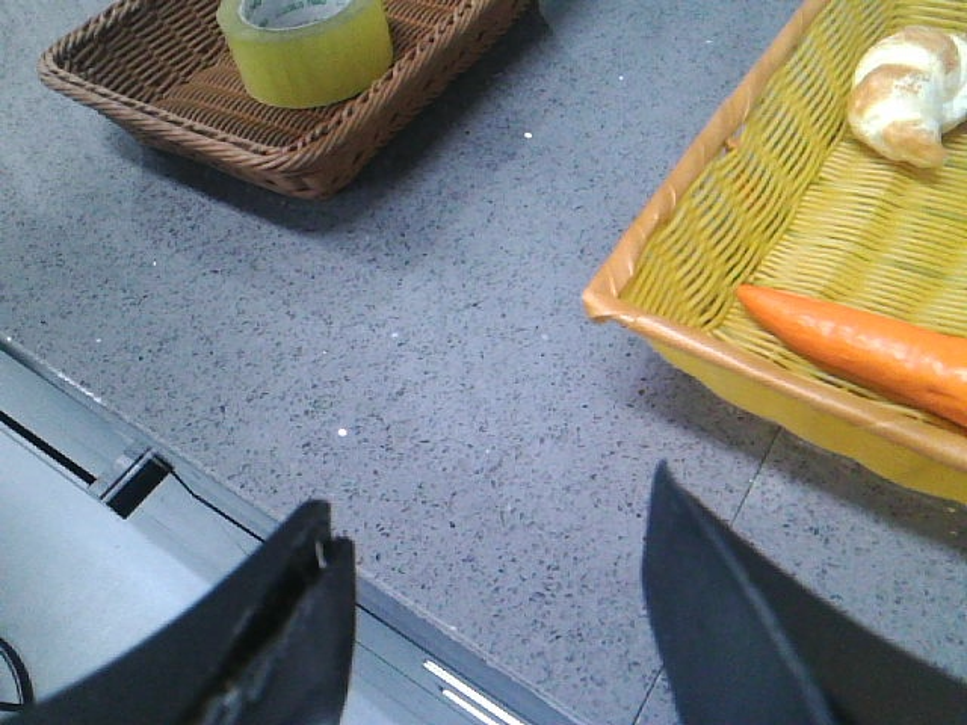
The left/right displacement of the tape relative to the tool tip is 11.4 centimeters to the left.
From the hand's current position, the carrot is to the right.
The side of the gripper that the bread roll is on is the right.
